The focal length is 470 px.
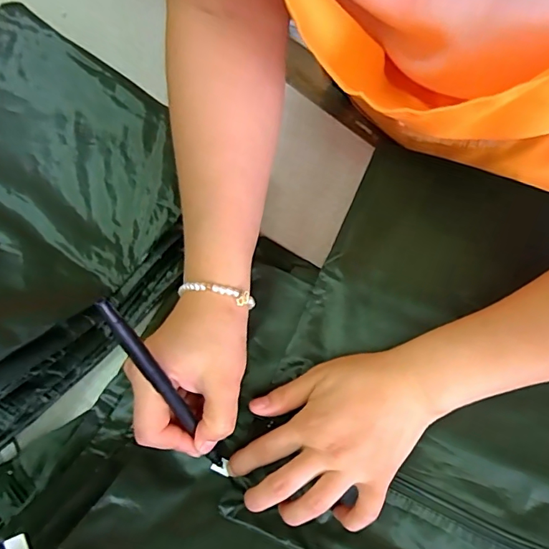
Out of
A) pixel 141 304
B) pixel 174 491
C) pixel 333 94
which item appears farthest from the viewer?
pixel 333 94

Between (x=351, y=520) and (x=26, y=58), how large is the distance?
47.0 cm

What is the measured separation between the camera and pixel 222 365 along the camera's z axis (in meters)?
0.297

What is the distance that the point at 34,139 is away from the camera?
17.18 inches

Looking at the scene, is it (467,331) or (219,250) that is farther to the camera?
(219,250)

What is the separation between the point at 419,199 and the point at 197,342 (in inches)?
7.99

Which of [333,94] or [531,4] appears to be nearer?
[531,4]

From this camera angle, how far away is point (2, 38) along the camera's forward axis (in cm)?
46.9

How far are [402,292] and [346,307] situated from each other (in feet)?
0.145

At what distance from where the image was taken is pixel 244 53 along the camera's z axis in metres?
0.323

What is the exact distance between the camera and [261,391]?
33.6cm

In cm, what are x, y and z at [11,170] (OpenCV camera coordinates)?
(-21.8, -8.3, 42.9)

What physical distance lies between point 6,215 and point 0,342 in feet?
0.407

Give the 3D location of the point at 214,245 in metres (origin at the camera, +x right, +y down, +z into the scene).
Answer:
(-0.039, -0.017, 0.319)

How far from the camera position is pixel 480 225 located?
0.351 meters

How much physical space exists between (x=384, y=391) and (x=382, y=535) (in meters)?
0.103

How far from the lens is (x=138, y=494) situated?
0.301 metres

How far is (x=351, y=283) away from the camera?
34.8 cm

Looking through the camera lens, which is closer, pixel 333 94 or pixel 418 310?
pixel 418 310

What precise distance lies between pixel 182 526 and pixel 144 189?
0.867 feet

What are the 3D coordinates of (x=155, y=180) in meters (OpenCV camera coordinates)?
(-0.096, -0.074, 0.410)

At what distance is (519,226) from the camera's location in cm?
34.2

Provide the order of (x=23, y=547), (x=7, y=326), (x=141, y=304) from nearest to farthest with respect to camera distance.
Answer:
(x=23, y=547) < (x=7, y=326) < (x=141, y=304)
